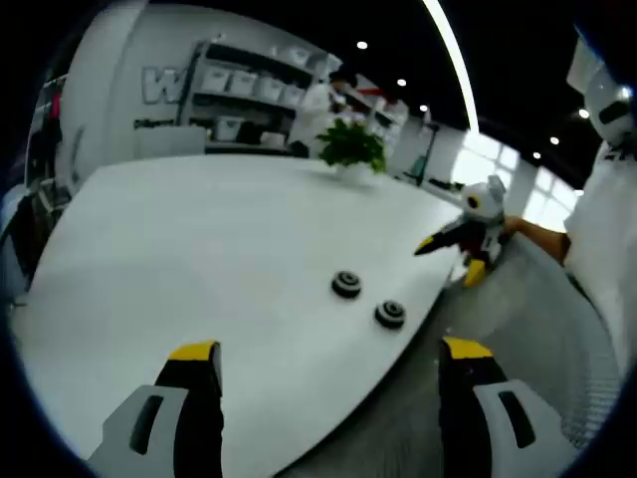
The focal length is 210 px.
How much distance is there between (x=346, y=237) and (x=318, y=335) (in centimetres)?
15.6

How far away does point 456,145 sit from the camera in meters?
3.412

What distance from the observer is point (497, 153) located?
9.598 feet

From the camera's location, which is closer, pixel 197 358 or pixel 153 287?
pixel 197 358

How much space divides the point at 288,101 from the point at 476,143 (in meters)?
4.004

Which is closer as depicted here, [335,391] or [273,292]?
[335,391]

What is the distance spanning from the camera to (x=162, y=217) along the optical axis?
0.940 feet

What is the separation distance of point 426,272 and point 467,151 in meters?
4.548

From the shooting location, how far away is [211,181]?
0.408 metres

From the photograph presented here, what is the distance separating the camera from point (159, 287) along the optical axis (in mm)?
184

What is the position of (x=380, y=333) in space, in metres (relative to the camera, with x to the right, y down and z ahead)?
(0.054, 0.085, 0.186)

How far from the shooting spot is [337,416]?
12.1 centimetres

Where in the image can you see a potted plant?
[351, 144]

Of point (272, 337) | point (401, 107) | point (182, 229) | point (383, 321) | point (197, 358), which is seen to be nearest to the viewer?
point (197, 358)

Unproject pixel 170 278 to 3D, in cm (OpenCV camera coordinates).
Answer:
(-18.1, 4.0, 19.8)

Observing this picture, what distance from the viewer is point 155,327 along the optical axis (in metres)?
0.147

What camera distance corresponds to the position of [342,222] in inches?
13.02

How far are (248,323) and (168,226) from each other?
22.4 cm
